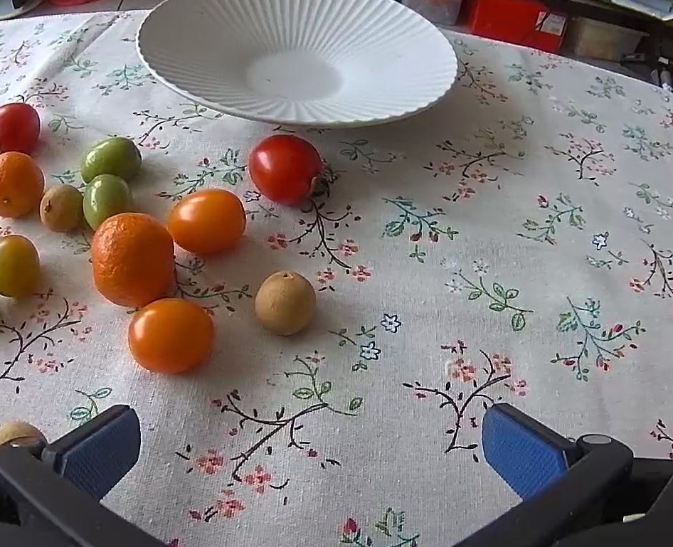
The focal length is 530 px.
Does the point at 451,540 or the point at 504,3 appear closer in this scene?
the point at 451,540

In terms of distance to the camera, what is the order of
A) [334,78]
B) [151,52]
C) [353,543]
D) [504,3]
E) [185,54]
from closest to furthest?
[353,543] → [151,52] → [185,54] → [334,78] → [504,3]

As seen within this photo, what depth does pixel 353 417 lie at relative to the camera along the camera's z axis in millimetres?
207

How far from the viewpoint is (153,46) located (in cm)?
29.3

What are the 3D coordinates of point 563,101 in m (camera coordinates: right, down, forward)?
(0.179, -0.136, 0.375)

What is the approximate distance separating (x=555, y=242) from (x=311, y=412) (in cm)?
16.7

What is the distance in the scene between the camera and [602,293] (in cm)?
25.3

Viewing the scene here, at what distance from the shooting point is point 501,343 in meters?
0.234

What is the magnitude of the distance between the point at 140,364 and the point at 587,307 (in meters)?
0.212

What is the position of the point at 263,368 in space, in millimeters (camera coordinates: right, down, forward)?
(-31, 40, 219)

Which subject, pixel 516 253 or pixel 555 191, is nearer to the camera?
pixel 516 253

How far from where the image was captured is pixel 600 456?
0.265ft

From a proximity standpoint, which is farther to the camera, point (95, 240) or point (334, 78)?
point (334, 78)

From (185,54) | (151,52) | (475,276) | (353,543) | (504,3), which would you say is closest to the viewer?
(353,543)

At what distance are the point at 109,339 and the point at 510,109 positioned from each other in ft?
1.007

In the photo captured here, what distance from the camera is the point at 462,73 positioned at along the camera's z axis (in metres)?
0.387

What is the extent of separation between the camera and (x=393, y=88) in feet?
1.056

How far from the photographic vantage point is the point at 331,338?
0.230 m

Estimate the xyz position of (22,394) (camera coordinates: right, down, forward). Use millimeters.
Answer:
(-136, 52, 196)

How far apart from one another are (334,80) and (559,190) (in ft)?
0.547

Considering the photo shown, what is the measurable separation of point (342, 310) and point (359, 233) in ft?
0.162

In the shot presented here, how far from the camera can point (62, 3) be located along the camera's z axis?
1.150 metres

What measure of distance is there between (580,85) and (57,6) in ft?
4.379
